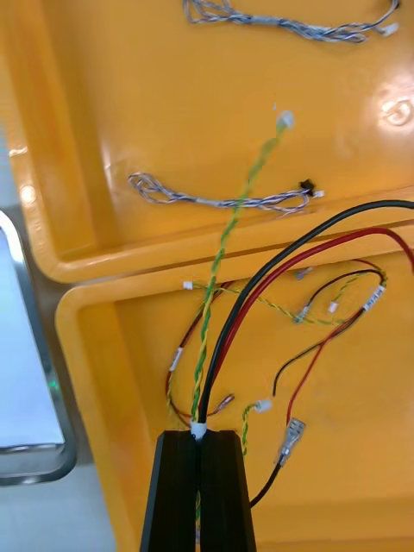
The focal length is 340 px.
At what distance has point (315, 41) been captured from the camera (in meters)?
0.249

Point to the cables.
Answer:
[208,385]

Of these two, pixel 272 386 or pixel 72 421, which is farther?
pixel 72 421

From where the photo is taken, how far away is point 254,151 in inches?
10.56

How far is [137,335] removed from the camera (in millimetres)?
306

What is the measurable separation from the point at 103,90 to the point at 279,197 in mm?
167

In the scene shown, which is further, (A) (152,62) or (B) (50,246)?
(A) (152,62)

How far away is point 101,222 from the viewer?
0.961ft

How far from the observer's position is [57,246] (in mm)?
237

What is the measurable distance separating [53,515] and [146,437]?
14.8 centimetres

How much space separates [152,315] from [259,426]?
0.139 metres

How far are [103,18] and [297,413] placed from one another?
0.364 meters

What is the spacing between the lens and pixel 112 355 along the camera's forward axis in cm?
28.4

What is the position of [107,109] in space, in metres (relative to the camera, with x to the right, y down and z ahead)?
(-0.076, -0.136, 0.277)

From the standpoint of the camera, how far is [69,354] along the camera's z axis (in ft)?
0.802

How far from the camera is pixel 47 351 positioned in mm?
286

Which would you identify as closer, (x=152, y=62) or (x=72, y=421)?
(x=152, y=62)

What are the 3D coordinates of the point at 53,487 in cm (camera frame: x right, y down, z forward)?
(-15.2, 22.0, 34.9)
